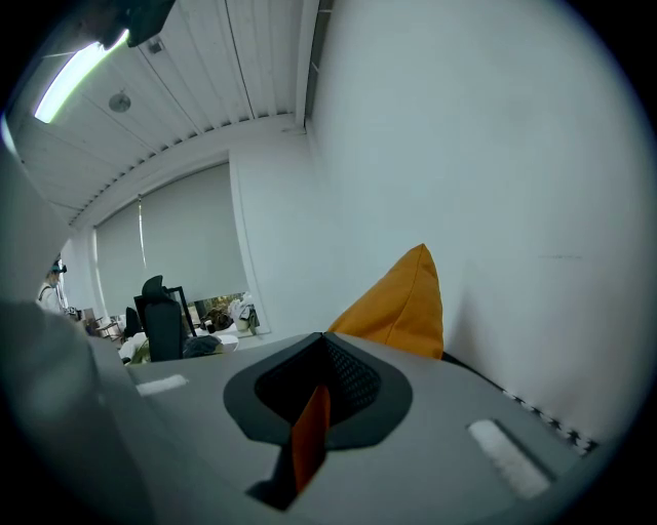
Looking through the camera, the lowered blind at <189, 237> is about 5.4ft away.
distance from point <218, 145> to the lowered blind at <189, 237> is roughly 4.2ft
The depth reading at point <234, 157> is 5.1ft.
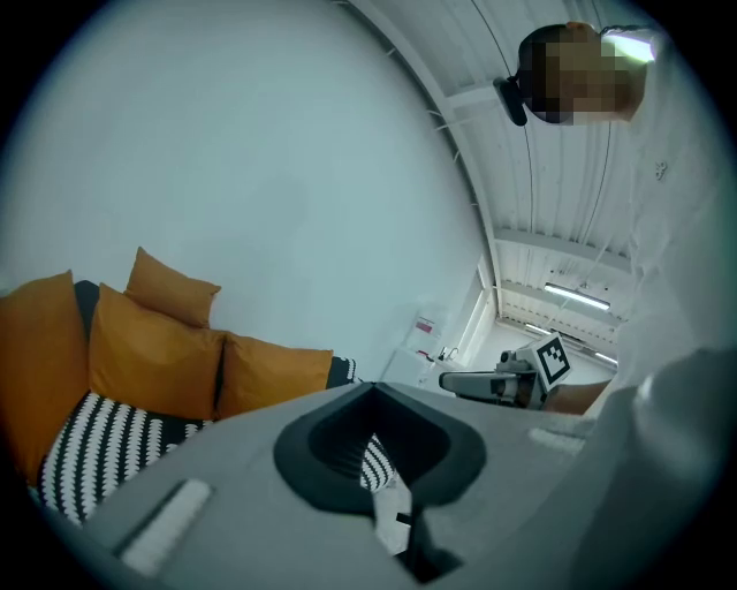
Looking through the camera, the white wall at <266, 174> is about 1.9ft away.
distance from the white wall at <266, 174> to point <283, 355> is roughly 2.6ft
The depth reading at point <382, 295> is 4.0ft.
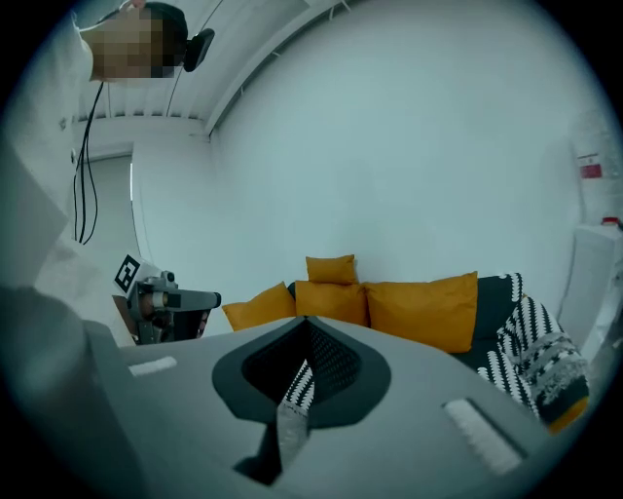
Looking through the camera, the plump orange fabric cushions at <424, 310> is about 1.6ft away.
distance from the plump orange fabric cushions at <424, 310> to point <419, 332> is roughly 0.4ft
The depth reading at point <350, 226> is 2.7ft.
